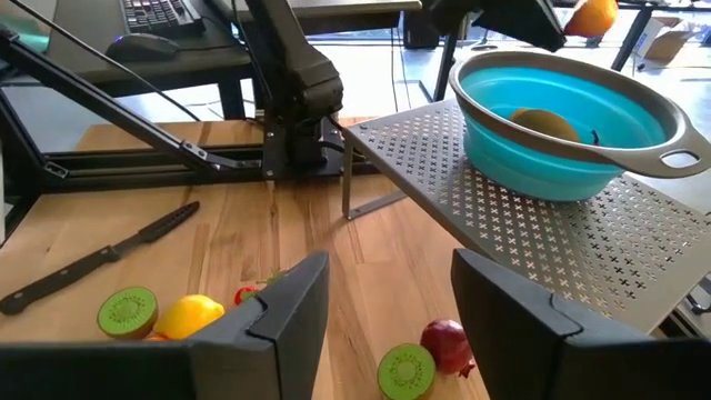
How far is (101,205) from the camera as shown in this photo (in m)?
0.474

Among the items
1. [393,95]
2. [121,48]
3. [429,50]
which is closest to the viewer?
[121,48]

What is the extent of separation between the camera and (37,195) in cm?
47.4

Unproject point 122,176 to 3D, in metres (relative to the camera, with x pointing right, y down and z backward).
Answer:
(-0.336, -0.032, -0.498)

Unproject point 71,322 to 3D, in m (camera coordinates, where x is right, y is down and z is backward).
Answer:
(-0.285, 0.121, -0.347)

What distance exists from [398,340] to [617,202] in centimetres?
24.5

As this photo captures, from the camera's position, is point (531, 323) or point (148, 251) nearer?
point (531, 323)

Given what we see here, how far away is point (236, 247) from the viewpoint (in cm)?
43.6

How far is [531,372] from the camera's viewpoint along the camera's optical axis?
0.066 meters

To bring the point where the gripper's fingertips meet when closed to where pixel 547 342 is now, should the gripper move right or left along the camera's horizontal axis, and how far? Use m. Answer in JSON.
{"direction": "right", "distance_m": 0.021}

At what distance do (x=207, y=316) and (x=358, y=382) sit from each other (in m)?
0.152

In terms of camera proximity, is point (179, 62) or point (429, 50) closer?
point (179, 62)

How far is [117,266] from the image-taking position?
401 millimetres

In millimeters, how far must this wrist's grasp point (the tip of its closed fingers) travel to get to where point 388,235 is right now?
361

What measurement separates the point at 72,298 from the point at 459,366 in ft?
1.289

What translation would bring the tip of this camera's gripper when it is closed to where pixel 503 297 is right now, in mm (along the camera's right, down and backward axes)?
(19, 2, 34)

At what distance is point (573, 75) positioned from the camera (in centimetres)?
38.8

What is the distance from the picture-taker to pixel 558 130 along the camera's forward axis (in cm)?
33.7

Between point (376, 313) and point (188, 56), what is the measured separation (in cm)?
61.9

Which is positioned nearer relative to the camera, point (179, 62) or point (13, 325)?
point (13, 325)

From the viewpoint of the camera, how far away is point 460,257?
9.9 cm

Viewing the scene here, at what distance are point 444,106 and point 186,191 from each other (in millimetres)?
373

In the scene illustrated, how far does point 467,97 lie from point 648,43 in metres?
4.212

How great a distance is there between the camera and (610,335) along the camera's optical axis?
58 millimetres

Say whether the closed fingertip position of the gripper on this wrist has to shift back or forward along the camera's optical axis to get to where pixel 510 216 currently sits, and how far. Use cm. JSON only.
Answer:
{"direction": "forward", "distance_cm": 19.8}

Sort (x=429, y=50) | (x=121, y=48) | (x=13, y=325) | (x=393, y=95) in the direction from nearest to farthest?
(x=13, y=325)
(x=121, y=48)
(x=393, y=95)
(x=429, y=50)

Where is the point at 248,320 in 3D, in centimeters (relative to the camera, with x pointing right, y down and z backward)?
(-2.0, 2.1, -6.3)
